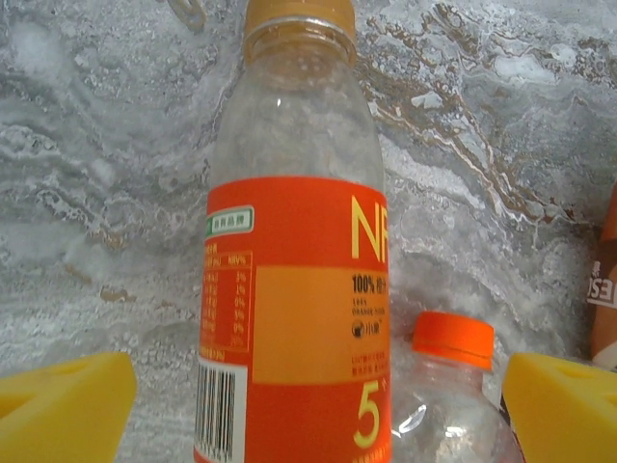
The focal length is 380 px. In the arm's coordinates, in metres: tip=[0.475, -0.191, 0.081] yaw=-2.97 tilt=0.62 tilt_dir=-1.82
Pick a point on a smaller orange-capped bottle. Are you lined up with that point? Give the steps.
Smaller orange-capped bottle: at (451, 348)
Where the gripper would land, going straight down: (318, 374)
Offset right in the picture ≈ 0.061 m
Offset up in the picture ≈ -0.004 m
Picture right, in the arm's axes = (cos(yaw), sin(yaw)) = (cos(-2.97), sin(-2.97)) = (-0.985, -0.171)
Picture up, in the arm's axes = (-sin(yaw), cos(yaw)) = (0.171, -0.985)
Move = offset right * picture right + offset up * picture up = 0.061 * (-0.985, -0.171) + (-0.004) * (0.171, -0.985) = (-0.061, -0.006) m
Target = tip + move = (0.475, -0.191) + (-0.061, -0.006) = (0.414, -0.197) m
Distance to move = sqrt((-0.061)^2 + (-0.006)^2) = 0.061 m
Lined up (within 0.02 m)? 0.061 >= 0.02, so no
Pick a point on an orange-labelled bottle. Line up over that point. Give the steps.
Orange-labelled bottle: at (298, 319)
Where the gripper would land, going straight down: (318, 374)
Offset right in the picture ≈ -0.006 m
Offset up in the picture ≈ 0.013 m
Picture right, in the arm's axes = (cos(yaw), sin(yaw)) = (cos(-2.97), sin(-2.97)) = (-0.985, -0.171)
Picture up, in the arm's axes = (-sin(yaw), cos(yaw)) = (0.171, -0.985)
Move = offset right * picture right + offset up * picture up = -0.006 * (-0.985, -0.171) + 0.013 * (0.171, -0.985) = (0.008, -0.012) m
Target = tip + move = (0.475, -0.191) + (0.008, -0.012) = (0.483, -0.203) m
Distance to move = sqrt(0.008^2 + (-0.012)^2) = 0.014 m
Already lined up (within 0.02 m)? 0.014 < 0.02, so yes
